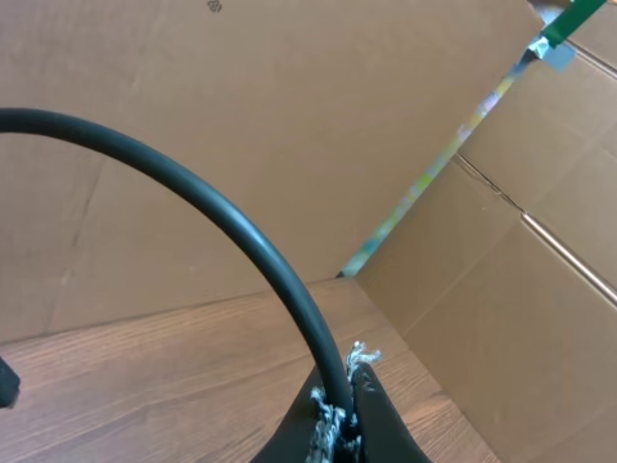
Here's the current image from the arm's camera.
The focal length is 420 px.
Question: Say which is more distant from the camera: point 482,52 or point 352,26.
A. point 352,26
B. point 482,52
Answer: B

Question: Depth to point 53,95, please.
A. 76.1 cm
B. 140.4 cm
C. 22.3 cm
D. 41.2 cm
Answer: D

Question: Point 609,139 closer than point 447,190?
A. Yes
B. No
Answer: A

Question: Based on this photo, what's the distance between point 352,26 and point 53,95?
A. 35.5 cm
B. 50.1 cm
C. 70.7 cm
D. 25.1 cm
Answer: A

